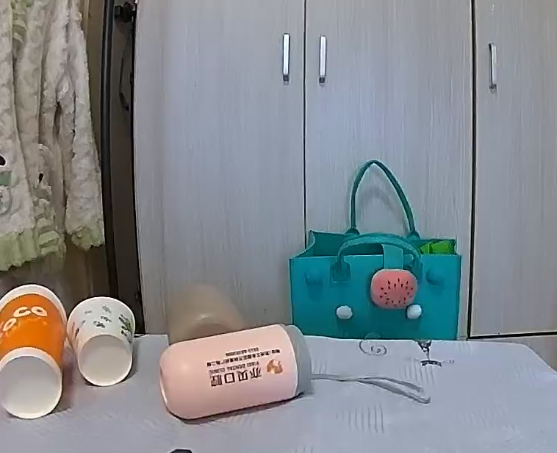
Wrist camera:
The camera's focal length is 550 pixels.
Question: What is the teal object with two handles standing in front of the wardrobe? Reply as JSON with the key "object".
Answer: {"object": "tote bag"}

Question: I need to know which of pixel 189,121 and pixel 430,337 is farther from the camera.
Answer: pixel 189,121

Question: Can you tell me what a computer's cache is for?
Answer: A cache keeps frequently used data close at hand so the computer can get to it faster.

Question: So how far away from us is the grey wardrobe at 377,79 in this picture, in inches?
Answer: 42.4 inches

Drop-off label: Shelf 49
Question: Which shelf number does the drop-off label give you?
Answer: The label gives shelf number 49.

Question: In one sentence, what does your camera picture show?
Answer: It shows drinking containers lying on a covered table, with a bag, a wardrobe and a hanging garment behind them.

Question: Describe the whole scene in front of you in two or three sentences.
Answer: Several cups and a bottle lie on a table with a pale, patterned cover, and a teal tote bag stands behind them. In the background is a light-coloured wardrobe with metal handles, and a fluffy pale garment hangs on the left.

